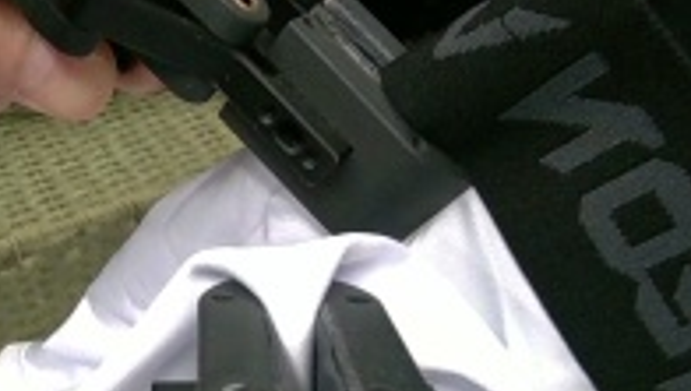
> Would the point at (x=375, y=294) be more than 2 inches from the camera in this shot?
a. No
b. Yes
b
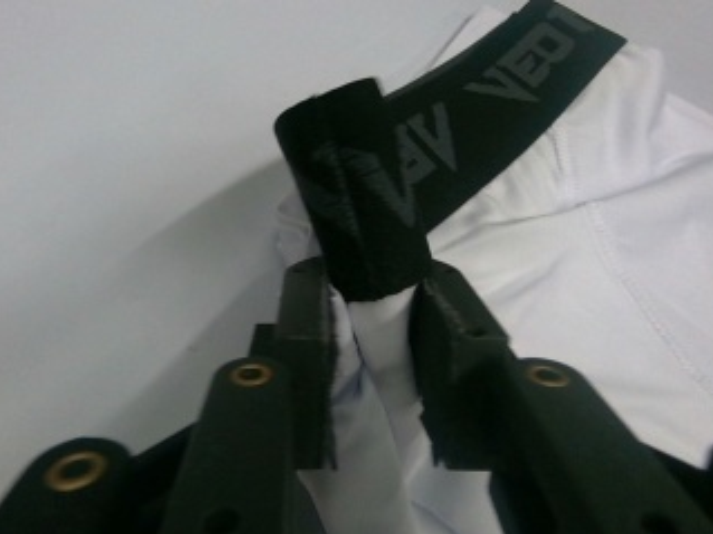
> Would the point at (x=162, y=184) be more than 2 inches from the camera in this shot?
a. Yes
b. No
a
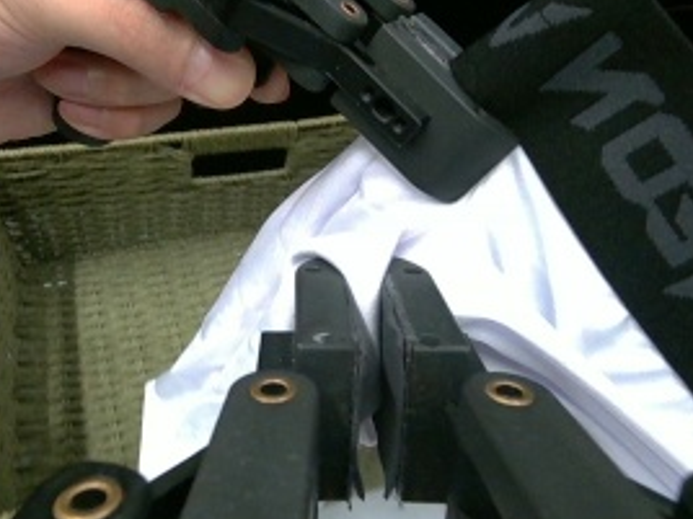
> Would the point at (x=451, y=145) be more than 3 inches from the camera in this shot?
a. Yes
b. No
a
